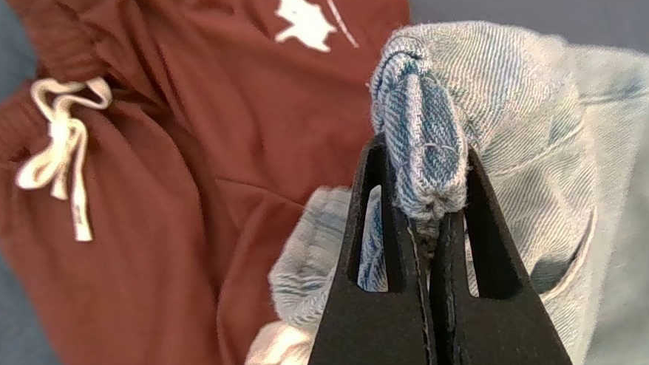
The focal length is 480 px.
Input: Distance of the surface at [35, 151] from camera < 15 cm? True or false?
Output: False
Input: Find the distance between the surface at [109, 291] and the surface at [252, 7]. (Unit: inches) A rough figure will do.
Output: It comes to 11 in.
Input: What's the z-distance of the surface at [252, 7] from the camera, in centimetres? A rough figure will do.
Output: That's 48 cm.
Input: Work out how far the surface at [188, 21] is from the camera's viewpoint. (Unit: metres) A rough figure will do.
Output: 0.45 m.
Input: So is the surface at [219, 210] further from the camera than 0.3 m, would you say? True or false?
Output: True
